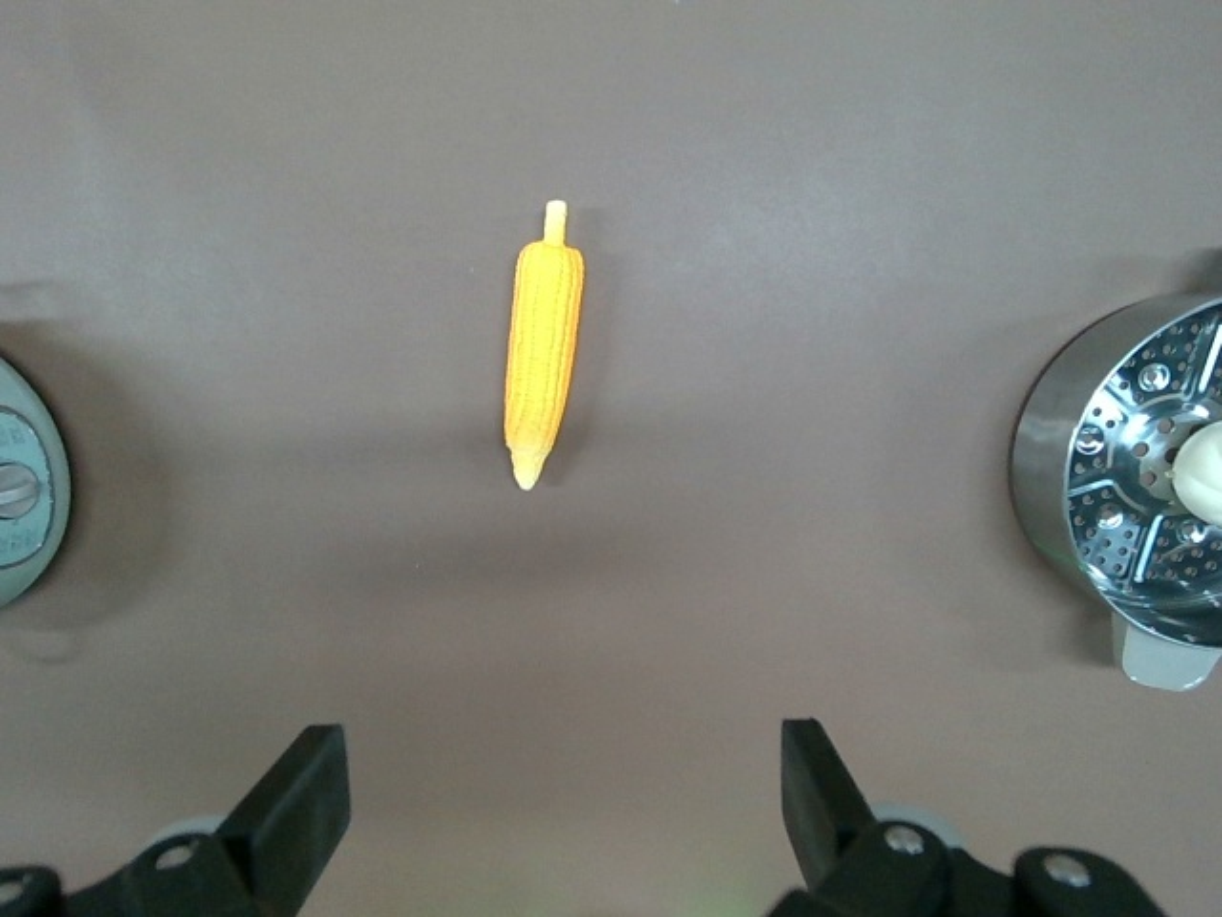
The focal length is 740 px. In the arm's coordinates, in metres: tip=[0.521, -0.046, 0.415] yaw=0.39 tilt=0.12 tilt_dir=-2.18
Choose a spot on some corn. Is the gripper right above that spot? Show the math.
Corn: at (548, 276)
Where the gripper would land: (650, 441)
Error right in the image ~ -0.068 m
Error up in the image ~ 0.123 m
Image right, in the arm's axes = (cos(yaw), sin(yaw)) = (cos(0.39), sin(0.39)) = (0.925, 0.380)
Image up, in the arm's axes = (-sin(yaw), cos(yaw)) = (-0.380, 0.925)
Move = error right * image right + error up * image up = -0.068 * (0.925, 0.380) + 0.123 * (-0.380, 0.925) = (-0.110, 0.088) m
Goal = tip + move = (0.521, -0.046) + (-0.110, 0.088) = (0.411, 0.042) m
Distance to move = sqrt((-0.110)**2 + 0.088**2) = 0.141 m
Lined up (within 0.02 m)? 0.141 >= 0.02, so no
